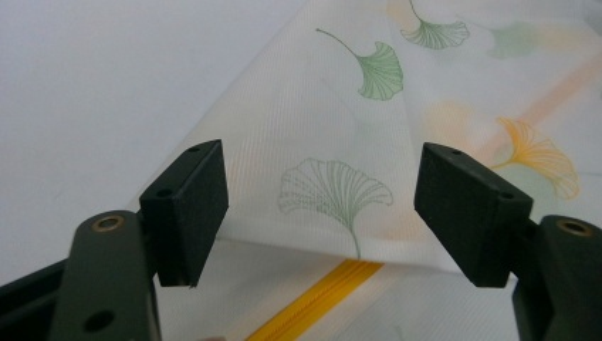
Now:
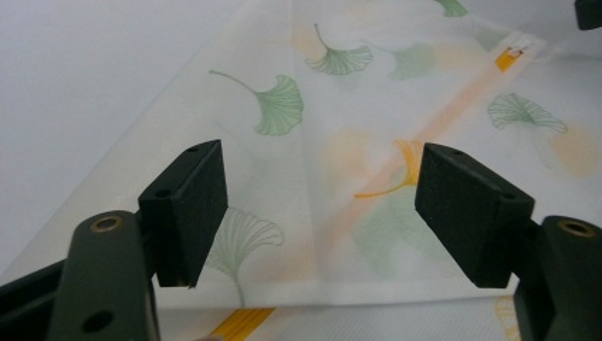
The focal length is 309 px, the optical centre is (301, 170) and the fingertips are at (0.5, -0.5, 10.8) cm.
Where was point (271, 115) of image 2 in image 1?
[373, 80]
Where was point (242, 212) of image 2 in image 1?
[351, 168]
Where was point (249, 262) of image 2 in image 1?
[361, 216]
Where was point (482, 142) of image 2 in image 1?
[592, 128]
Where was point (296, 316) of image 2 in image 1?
[406, 274]
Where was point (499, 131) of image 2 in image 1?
out of view
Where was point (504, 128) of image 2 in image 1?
out of view
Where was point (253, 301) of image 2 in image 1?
[367, 254]
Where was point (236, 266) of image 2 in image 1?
[350, 218]
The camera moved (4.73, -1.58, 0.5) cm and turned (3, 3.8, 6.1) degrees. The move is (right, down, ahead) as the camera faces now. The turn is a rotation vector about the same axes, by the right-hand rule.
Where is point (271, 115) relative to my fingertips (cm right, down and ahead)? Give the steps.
In image 1: (373, 80)
Lens distortion: small
Without the rotation = (373, 80) rotated by (-3, -3.8, -6.1) degrees = (342, 92)
Shift in x = 342 − 271 = 71 px
Pixels from centre = 342 − 301 = 41 px
Depth = (focal length × move right − pixels from centre × move ahead) ÷ shift = (309 × 4.73 − 41 × 0.5) ÷ 71 = (1461.57 − 20.5) ÷ 71 = 1441.07 ÷ 71 = 20.3 cm
Right of the camera = (x − centre x) × depth ÷ focal length = (271 − 301) × 20.3 ÷ 309 = -2.0 cm
Down from the camera = (y − centre y) × depth ÷ focal length = (115 − 170) × 20.3 ÷ 309 = -3.6 cm
From the fingertips = (right, down, depth) − fingertips = (-2.0, -3.6, 20.3) − (0.5, -0.5, 10.8) = (-2.5, -3.1, 9.5) cm
Between the fingers? no
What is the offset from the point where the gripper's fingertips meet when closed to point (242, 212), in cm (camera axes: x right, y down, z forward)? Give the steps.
In image 1: (351, 168)
Lens distortion: small
Without the rotation = (351, 168) rotated by (-3, -3.8, -6.1) degrees = (331, 180)
Shift in x = 331 − 242 = 89 px
Pixels from centre = 331 − 301 = 30 px
Depth = (focal length × move right − pixels from centre × move ahead) ÷ shift = (309 × 4.73 − 30 × 0.5) ÷ 89 = (1461.57 − 15) ÷ 89 = 1446.57 ÷ 89 = 16.3 cm
Right of the camera = (x − centre x) × depth ÷ focal length = (242 − 301) × 16.3 ÷ 309 = -3.1 cm
Down from the camera = (y − centre y) × depth ÷ focal length = (212 − 170) × 16.3 ÷ 309 = 2.2 cm
From the fingertips = (right, down, depth) − fingertips = (-3.1, 2.2, 16.3) − (0.5, -0.5, 10.8) = (-3.6, 2.7, 5.5) cm
Between the fingers? no
